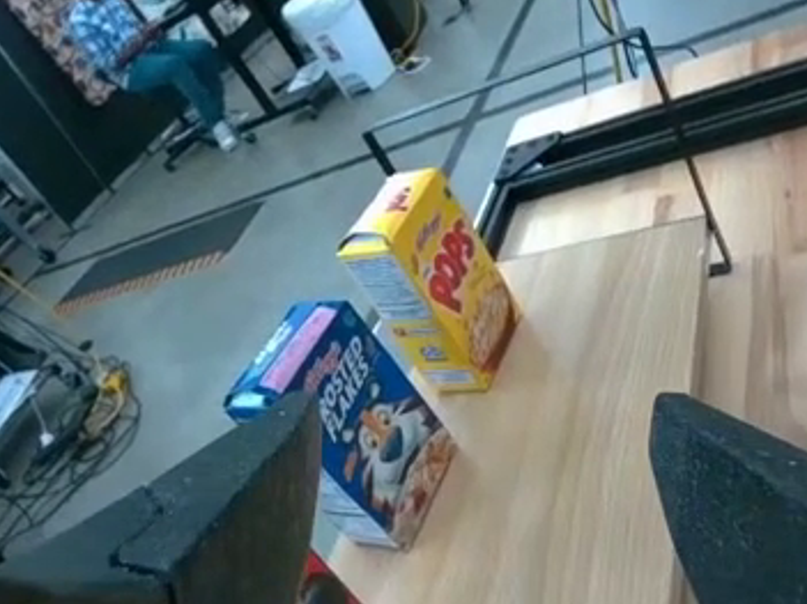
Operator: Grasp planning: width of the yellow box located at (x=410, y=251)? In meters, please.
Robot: 0.081 m.
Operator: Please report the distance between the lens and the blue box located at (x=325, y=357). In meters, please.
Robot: 0.366 m.
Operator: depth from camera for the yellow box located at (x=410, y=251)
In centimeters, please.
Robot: 41.5 cm.
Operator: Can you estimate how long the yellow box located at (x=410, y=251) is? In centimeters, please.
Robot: 13.0 cm.
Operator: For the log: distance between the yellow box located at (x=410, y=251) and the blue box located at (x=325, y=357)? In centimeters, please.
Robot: 8.4 cm.
